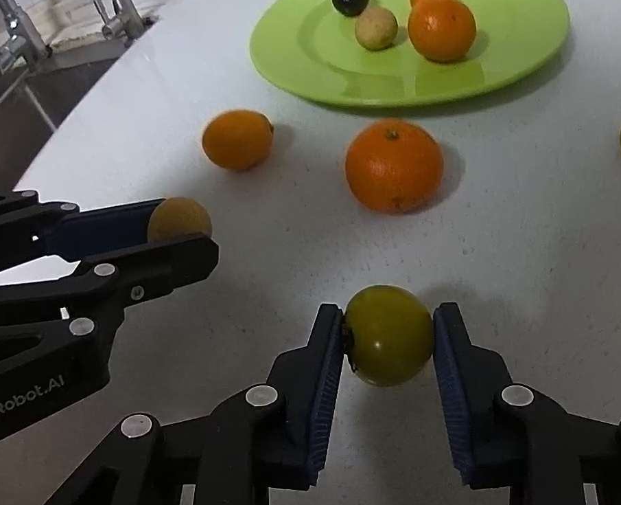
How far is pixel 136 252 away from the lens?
0.128 meters

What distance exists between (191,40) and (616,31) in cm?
35.6

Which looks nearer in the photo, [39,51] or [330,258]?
[330,258]

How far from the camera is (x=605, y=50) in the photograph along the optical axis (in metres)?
0.200

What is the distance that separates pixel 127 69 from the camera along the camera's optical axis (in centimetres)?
35.3

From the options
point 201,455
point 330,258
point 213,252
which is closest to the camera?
point 201,455

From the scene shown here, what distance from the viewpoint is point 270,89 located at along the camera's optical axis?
0.258 metres

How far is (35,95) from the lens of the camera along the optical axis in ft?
1.489

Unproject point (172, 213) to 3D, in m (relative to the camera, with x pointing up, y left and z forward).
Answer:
(0.014, 0.053, 0.156)

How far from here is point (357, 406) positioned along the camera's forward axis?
144mm

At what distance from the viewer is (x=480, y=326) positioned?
145 millimetres

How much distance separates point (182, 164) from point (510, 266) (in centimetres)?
18.9

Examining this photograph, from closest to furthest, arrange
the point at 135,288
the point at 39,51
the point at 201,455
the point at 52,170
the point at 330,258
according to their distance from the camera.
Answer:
the point at 201,455 < the point at 135,288 < the point at 330,258 < the point at 52,170 < the point at 39,51

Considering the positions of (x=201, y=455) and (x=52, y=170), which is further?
(x=52, y=170)

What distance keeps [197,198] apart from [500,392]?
7.36 inches

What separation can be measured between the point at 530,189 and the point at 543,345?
7.3 cm

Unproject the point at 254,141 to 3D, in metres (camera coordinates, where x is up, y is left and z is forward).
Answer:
(0.055, 0.029, 0.206)

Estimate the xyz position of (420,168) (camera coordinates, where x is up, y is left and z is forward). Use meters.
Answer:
(0.033, -0.043, 0.159)

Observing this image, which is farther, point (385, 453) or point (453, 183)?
point (453, 183)

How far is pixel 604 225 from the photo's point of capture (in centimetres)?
14.7

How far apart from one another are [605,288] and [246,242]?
15.7 cm

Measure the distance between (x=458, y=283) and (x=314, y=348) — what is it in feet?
0.267

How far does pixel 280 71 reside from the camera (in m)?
0.237
